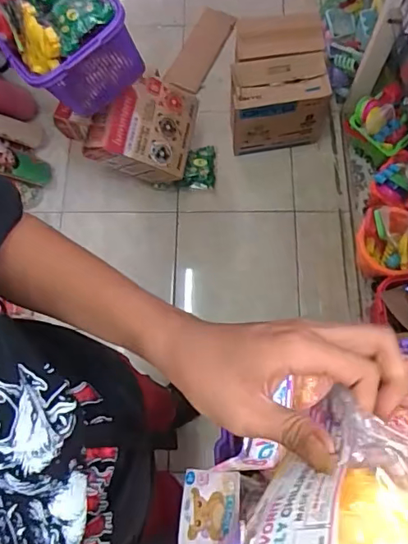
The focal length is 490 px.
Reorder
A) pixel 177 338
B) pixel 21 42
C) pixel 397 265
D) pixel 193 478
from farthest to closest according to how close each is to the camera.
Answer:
pixel 397 265 → pixel 21 42 → pixel 193 478 → pixel 177 338

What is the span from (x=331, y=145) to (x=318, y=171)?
5.06 inches

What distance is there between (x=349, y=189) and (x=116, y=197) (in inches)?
30.41

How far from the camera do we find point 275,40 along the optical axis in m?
1.468

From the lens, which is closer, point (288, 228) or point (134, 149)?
point (134, 149)

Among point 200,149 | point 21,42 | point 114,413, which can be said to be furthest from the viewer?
point 200,149

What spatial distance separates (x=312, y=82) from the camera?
1377 mm

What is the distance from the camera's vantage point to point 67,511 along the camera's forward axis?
0.400 metres

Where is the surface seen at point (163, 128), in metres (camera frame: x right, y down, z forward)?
(-0.122, -0.438, 1.435)

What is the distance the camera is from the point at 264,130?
4.884ft

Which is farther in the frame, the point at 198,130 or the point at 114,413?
the point at 198,130

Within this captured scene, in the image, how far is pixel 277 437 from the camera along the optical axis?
30.4 centimetres

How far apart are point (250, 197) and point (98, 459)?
4.087ft

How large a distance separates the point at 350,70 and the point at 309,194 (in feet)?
1.351

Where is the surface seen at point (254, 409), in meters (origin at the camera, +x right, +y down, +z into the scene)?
(0.031, 0.082, 0.308)

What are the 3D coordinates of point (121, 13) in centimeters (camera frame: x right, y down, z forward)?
(-18.9, -59.1, 105.1)

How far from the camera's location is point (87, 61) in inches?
43.22

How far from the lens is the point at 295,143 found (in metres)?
1.598

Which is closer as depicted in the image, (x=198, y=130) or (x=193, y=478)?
(x=193, y=478)

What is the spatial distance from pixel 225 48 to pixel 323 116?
1.608ft

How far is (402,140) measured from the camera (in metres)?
1.399

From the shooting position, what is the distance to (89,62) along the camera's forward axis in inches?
43.44

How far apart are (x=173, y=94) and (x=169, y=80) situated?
0.365m
